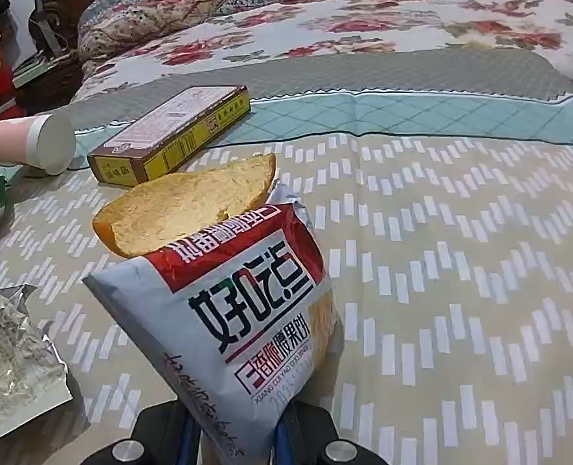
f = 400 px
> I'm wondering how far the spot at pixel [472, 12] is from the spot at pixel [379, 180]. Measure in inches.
roughly 38.7 inches
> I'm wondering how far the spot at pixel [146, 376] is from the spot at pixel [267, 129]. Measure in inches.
roughly 7.9 inches
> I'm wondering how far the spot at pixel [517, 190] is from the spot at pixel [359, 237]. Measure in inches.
roughly 4.0 inches
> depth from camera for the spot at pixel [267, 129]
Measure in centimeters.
Somewhere near 28.5 centimeters.
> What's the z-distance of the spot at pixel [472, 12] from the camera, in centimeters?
Maybe 87.0 centimeters.
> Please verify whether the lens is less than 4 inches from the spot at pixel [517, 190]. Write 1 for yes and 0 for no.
0
